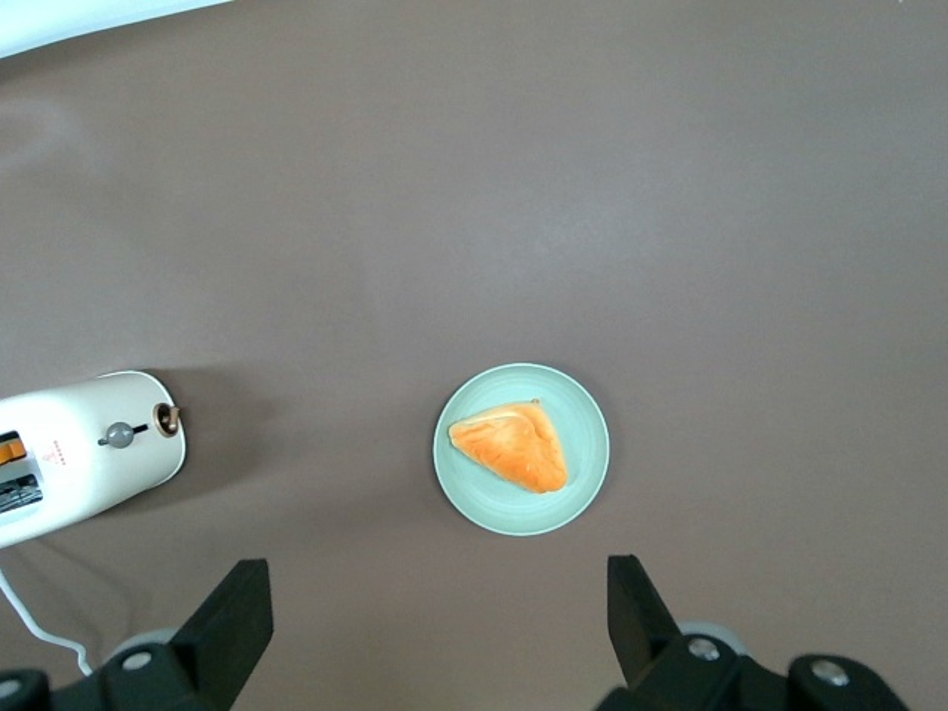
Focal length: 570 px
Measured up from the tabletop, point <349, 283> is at zero centimetres.
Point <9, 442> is fifteen centimetres above the tabletop.
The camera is sixty-six centimetres above the tabletop.
